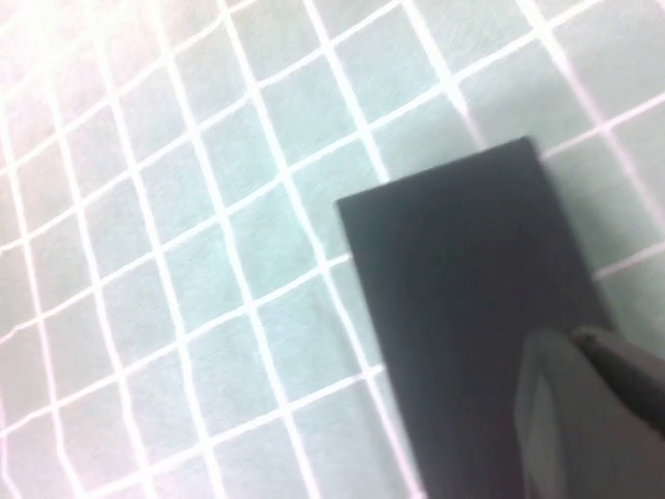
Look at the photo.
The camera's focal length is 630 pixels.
Q1. Tell me which of the spot at (411, 154) and the spot at (435, 365) is more distant from the lens.
A1. spot at (411, 154)

Q2. What's the range from the camera to the spot at (143, 368) in millimeters?
A2. 339

Q3. How far would I have to move to get from the spot at (610, 241) to the spot at (143, 368) in a straight line in millimeters?
A3. 237

Q4. checking depth order, the spot at (657, 394) or the spot at (610, 241) nearer the camera?
A4. spot at (657, 394)

Q5. Would the spot at (212, 306) be more than 510 millimetres from the camera in this shot? True or false?
A5. False.

Q6. Estimate depth: the spot at (322, 298). Measure in millimeters.
A6. 305

Q7. I want to know how far the spot at (435, 365) is from the spot at (322, 298). Measure in millimeters.
A7. 88

